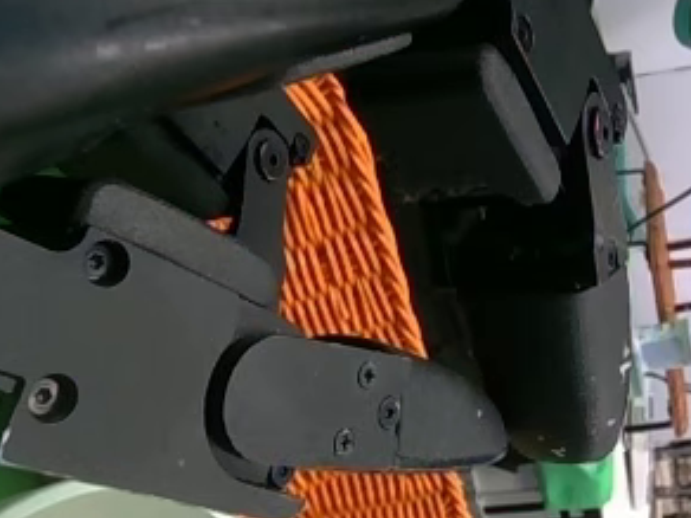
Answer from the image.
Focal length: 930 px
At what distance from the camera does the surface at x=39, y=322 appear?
9.1 centimetres

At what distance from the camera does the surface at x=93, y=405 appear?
9.6 centimetres

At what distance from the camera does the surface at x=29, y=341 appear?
9.0 centimetres

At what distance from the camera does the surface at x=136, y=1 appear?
7.2 centimetres

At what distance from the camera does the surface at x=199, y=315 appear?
10.5 centimetres

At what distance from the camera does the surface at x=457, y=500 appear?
47.5 centimetres

